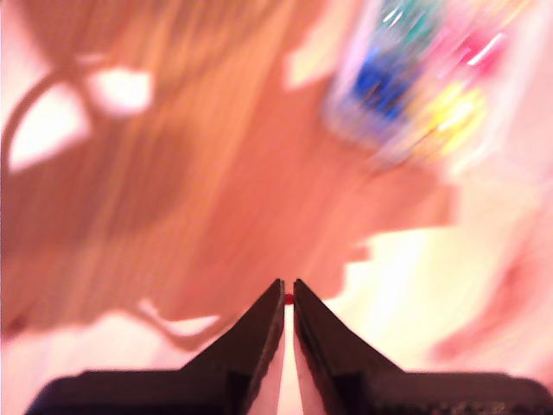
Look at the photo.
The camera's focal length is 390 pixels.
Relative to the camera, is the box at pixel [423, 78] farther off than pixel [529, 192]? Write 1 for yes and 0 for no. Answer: 0
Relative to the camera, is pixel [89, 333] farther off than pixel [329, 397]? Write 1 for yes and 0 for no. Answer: 1
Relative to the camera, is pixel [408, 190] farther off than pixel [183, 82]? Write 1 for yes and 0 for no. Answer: 1
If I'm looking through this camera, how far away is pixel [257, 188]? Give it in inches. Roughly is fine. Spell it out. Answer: six inches
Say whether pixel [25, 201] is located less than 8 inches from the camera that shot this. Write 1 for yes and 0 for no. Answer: 1
